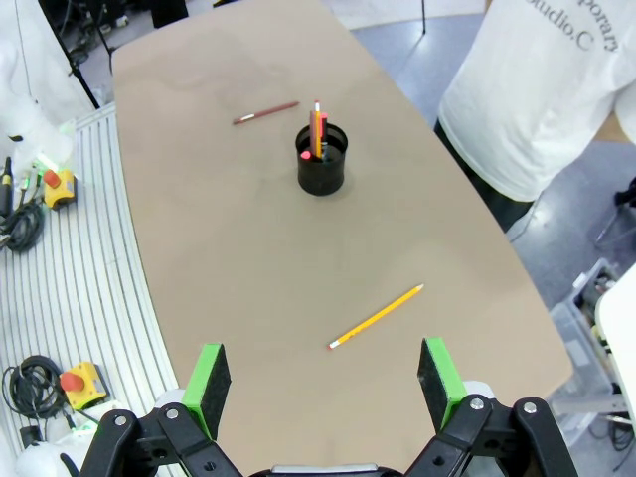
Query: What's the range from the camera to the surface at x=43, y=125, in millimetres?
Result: 701 mm.
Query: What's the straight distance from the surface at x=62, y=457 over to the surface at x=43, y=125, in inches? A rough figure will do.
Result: I get 31 in.
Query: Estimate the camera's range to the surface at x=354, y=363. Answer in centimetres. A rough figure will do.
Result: 52 cm or so.
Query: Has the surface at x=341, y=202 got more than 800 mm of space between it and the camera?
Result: No
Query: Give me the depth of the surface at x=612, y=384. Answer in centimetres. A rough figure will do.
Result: Looks like 121 cm.
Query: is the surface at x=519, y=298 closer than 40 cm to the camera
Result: No
